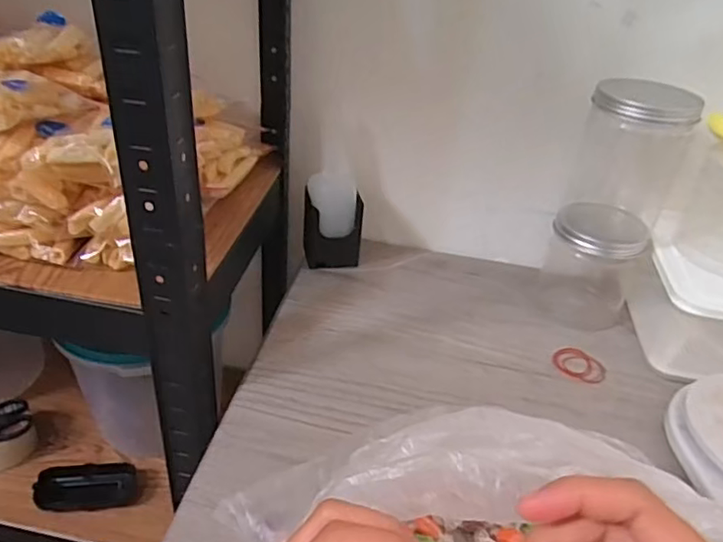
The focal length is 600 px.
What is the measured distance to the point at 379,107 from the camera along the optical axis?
2.215 ft

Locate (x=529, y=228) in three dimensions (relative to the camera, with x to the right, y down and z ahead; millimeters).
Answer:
(197, -50, 713)

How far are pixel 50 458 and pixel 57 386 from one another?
0.516 feet

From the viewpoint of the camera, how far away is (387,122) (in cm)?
68.3

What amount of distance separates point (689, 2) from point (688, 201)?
18.4 centimetres

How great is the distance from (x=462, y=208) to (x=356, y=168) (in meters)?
0.137

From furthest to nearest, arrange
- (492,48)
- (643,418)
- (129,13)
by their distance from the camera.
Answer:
1. (492,48)
2. (643,418)
3. (129,13)

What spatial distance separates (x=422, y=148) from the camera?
0.697m

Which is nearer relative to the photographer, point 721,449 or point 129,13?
point 129,13

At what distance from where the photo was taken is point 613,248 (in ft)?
1.953

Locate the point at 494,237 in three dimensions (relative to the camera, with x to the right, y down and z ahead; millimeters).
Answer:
(160, -40, 731)

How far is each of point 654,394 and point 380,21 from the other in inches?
17.90

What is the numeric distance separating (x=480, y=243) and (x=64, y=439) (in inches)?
23.87

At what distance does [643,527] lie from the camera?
194 mm

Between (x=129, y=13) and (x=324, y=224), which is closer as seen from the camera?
(x=129, y=13)

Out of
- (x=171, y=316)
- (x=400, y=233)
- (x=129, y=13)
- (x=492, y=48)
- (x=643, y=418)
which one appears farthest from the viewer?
(x=400, y=233)

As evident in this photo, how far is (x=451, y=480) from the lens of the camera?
29.6cm

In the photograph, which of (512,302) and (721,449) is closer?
(721,449)

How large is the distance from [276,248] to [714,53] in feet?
1.726

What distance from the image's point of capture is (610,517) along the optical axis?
196mm

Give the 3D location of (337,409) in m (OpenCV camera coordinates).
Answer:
(-0.021, 0.117, 0.508)

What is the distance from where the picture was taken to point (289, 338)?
0.578m

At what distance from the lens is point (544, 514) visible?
0.201 metres
